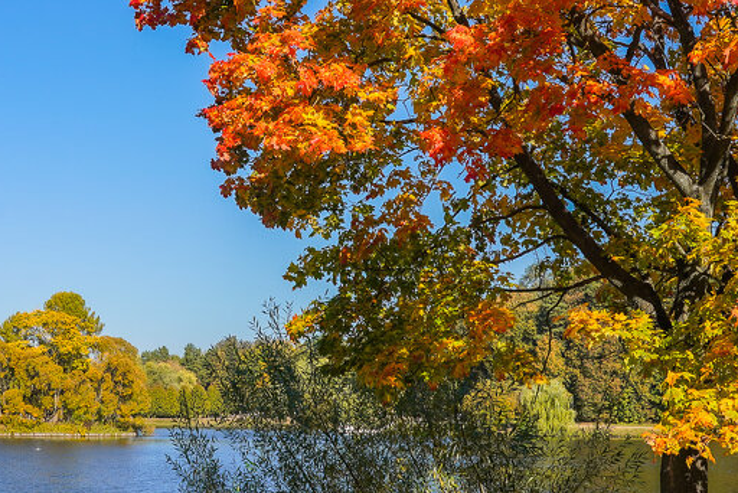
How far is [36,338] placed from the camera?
73.2 m

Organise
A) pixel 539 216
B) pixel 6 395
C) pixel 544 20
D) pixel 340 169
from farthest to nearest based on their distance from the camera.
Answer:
pixel 6 395 > pixel 539 216 > pixel 340 169 > pixel 544 20

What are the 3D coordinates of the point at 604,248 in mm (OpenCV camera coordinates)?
(3036, 8, 13459)

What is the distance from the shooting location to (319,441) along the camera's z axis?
17005 mm

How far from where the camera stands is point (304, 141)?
9144 millimetres

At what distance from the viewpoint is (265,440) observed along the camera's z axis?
677 inches

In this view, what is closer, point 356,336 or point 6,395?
point 356,336

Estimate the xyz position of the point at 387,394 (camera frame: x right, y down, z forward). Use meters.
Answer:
(0.19, 1.80, 12.38)

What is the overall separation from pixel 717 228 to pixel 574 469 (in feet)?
19.6

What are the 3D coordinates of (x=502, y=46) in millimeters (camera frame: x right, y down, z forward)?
(1213, -1862, 9311)

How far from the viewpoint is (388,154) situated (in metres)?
12.0

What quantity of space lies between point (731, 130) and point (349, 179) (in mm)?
4757

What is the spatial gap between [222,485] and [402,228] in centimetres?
728

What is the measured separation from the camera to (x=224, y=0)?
449 inches

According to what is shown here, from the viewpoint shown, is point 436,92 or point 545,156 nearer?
point 436,92

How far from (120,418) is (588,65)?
69.7 m

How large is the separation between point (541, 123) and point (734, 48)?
6.04 feet

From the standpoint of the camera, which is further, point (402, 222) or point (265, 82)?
point (402, 222)

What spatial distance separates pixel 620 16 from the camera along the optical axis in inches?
466

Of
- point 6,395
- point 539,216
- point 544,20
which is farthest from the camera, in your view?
point 6,395

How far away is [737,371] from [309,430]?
8.57 meters

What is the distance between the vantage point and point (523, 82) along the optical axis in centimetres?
1083

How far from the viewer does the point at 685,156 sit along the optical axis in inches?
542
